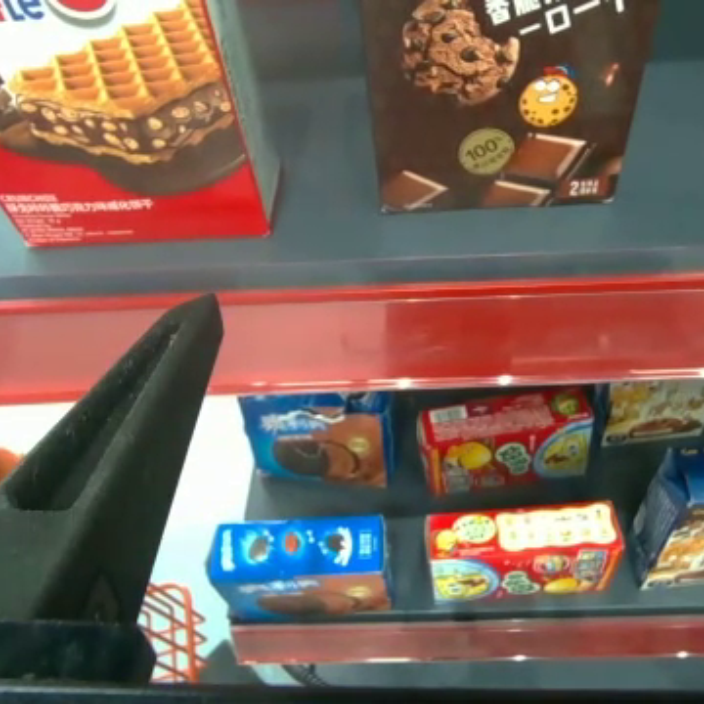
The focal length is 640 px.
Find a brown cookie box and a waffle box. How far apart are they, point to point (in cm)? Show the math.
Brown cookie box: pixel (425, 118), depth ≈ 21.3 cm
Waffle box: pixel (90, 94), depth ≈ 19.6 cm
Offset in the image plane ≈ 10.4 cm
Depth offset = 21.3 - 19.6 = 1.7 cm
Straight-line distance = √(offset in the image plane² + depth offset²) = √(10.4² + 1.7²) = 10.5 cm
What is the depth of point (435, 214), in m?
0.242
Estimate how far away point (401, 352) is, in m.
0.234
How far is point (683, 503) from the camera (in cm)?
44.7
